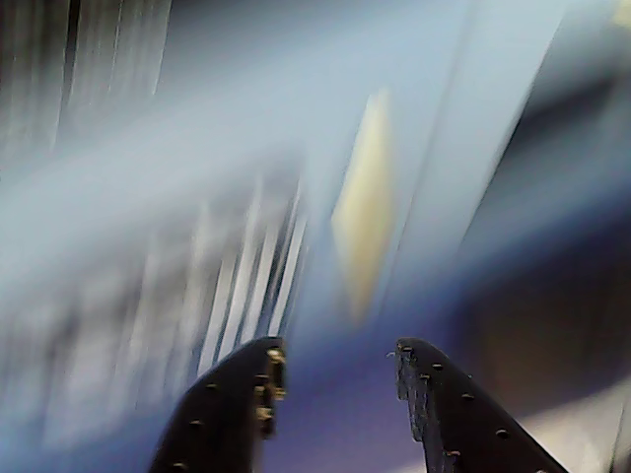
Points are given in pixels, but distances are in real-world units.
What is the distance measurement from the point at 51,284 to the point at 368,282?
0.185 meters

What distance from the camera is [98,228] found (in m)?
0.346

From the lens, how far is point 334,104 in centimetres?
35.7

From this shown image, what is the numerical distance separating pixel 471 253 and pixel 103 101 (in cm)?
23.8

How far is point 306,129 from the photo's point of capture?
35.8 centimetres

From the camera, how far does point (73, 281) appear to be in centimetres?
35.3

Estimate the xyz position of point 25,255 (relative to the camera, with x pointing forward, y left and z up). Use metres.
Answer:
(0.341, 0.170, -0.012)

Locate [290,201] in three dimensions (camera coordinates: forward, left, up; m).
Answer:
(0.370, 0.027, 0.018)

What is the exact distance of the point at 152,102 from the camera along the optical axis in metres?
0.331

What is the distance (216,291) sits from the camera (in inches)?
14.83

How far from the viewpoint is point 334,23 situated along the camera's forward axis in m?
0.340

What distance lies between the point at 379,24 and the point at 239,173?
0.367 ft

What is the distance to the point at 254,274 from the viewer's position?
0.380m

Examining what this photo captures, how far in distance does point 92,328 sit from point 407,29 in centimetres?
24.7

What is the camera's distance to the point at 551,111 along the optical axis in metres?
0.393

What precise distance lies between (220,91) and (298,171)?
63 mm

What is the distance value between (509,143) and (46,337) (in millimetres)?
298

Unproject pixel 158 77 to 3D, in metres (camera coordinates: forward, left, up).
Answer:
(0.327, 0.093, 0.080)
